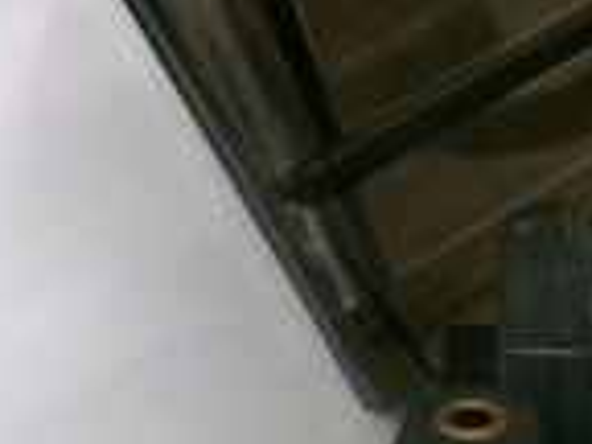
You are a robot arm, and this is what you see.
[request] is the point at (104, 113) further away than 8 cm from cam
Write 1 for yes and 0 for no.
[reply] 1
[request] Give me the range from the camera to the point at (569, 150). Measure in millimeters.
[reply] 97 mm
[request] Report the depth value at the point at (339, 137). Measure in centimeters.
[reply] 8.2 cm
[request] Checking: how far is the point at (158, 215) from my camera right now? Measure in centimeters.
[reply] 17.3 cm
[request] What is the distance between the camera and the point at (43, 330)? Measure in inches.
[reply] 6.6 in
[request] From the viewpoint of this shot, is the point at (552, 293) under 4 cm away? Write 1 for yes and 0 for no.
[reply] 0
